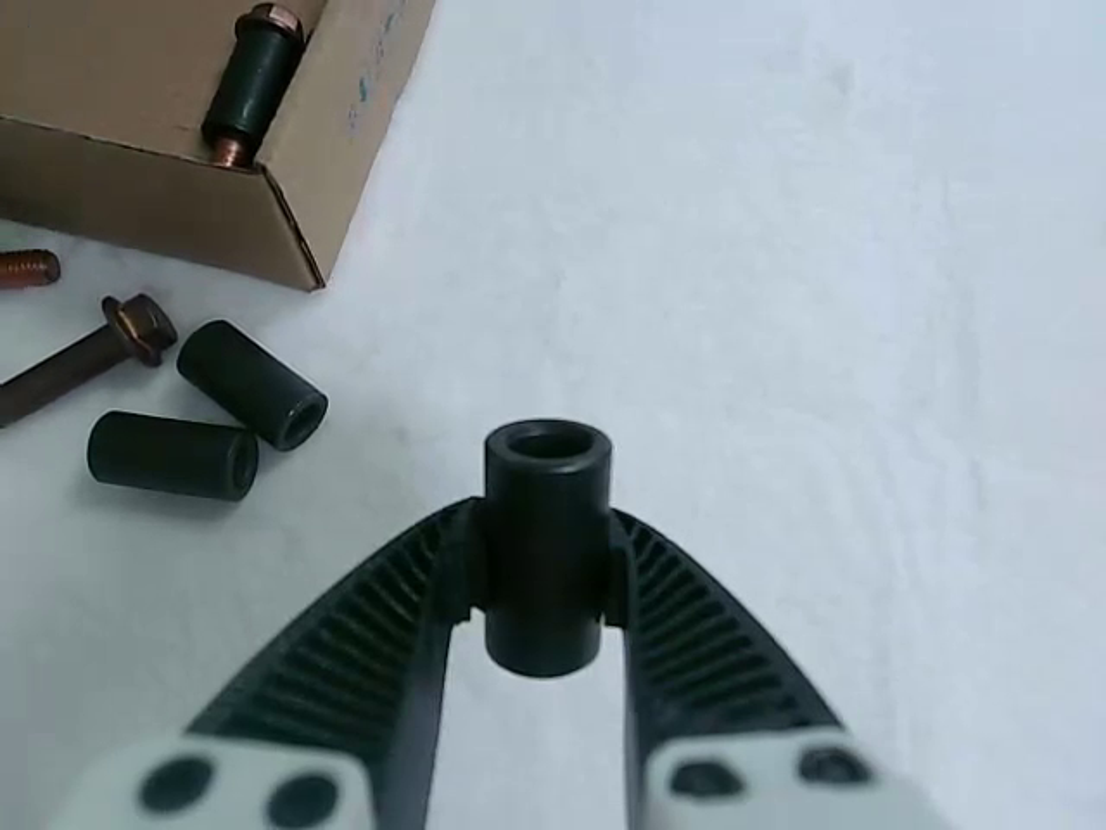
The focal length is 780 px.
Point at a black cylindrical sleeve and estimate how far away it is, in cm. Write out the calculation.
Pixel: (545, 519)
Endpoints: (540, 675), (549, 421)
Span in the image = sqrt((549 - 540)^2 + (675 - 421)^2) = 254 px
Actual span: about 4.2 cm
Depth = focal length * actual span / span in the image = 780 * 4.2 / 254 = 12.9 cm
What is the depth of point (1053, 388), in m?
0.217
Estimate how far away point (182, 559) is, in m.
0.191
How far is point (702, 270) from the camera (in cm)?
22.5
